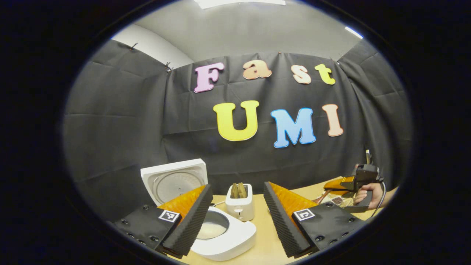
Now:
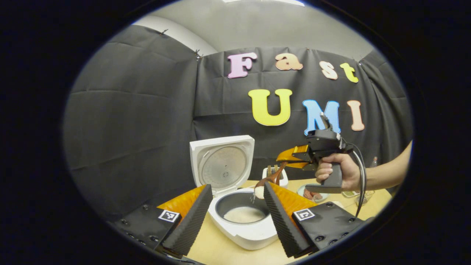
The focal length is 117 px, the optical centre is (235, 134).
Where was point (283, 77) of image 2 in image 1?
[251, 87]
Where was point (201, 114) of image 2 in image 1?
[169, 132]
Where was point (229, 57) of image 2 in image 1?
[197, 69]
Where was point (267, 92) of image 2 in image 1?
[232, 105]
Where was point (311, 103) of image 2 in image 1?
[280, 113]
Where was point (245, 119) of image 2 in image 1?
[211, 136]
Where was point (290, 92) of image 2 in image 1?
[256, 103]
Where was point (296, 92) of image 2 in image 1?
[264, 102]
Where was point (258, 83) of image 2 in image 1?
[224, 96]
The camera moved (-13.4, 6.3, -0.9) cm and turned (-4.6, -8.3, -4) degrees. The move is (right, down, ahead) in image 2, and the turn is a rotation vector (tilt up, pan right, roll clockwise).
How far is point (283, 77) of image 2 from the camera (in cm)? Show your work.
In image 1: (251, 87)
Lens distortion: too large to triangulate
Depth ≈ 84.6 cm
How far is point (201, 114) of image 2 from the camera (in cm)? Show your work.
In image 1: (169, 132)
Lens distortion: too large to triangulate
Depth ≈ 102.6 cm
